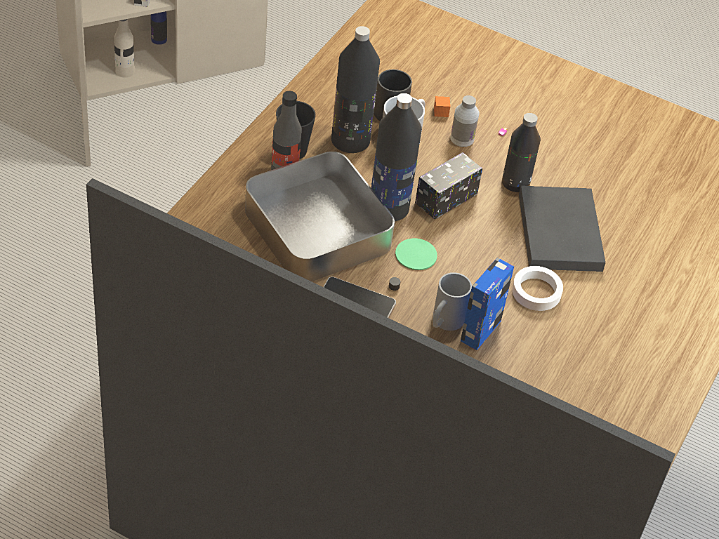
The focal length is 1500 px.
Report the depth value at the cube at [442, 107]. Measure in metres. 3.43
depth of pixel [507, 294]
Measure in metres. 2.98
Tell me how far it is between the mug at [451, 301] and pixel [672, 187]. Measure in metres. 0.70
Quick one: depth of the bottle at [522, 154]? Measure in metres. 3.22
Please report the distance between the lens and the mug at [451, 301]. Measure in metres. 2.95
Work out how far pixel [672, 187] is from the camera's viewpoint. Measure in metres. 3.36
